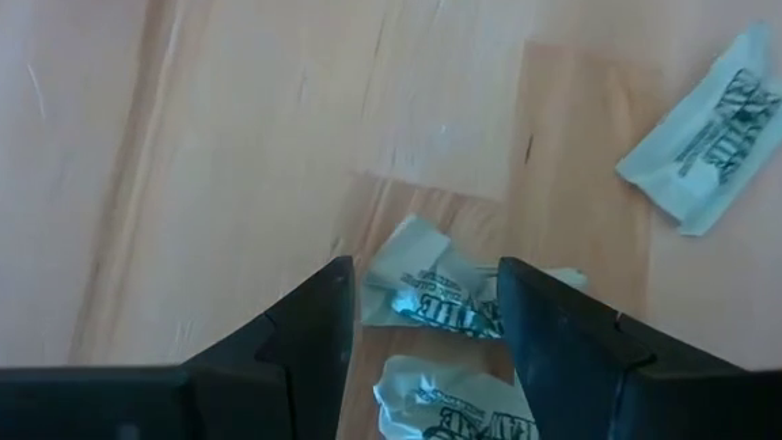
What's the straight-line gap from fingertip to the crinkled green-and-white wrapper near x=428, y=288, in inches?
~0.2 inches
